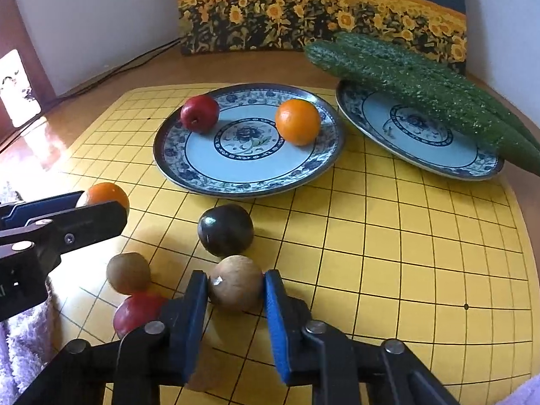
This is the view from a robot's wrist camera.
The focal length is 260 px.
Q1. Would a person carrying the orange at <299, 123> over to the apple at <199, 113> have to move it toward the right or the left side of the photo? Return JSON.
A1. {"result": "left"}

Q2. With the gripper camera view in mind, would the apple be narrower than 7.2 centimeters? Return JSON.
A2. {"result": true}

Q3. In the camera's frame, what displacement brings the orange at <299, 123> to where the fruit plate at <242, 157> is? Give left/right, up/down and forward/back. Give it in centimetres. No need to be exact. Use signs: + is right and down and forward. Return JSON.
A3. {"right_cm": -4, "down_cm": 2, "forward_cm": 2}

